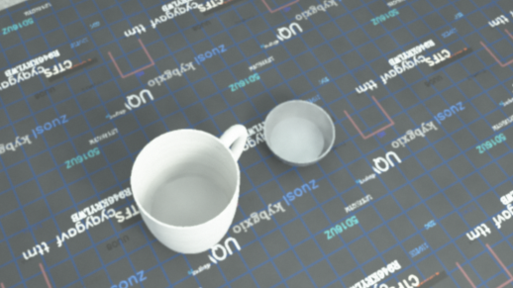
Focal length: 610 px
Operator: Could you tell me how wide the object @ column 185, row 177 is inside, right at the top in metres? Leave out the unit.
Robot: 0.08
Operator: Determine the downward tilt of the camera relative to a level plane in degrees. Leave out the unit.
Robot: 63
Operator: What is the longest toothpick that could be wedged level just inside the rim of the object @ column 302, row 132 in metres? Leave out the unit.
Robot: 0.06
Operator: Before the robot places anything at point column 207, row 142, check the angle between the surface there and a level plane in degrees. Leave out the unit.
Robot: 89
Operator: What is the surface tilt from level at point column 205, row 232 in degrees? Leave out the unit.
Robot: 89
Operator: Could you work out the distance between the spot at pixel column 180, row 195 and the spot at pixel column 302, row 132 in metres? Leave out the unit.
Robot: 0.13
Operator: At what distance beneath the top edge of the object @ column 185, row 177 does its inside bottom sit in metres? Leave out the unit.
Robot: 0.08
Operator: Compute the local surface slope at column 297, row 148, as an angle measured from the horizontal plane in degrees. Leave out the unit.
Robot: 0
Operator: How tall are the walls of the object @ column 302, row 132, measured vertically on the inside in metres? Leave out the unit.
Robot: 0.02
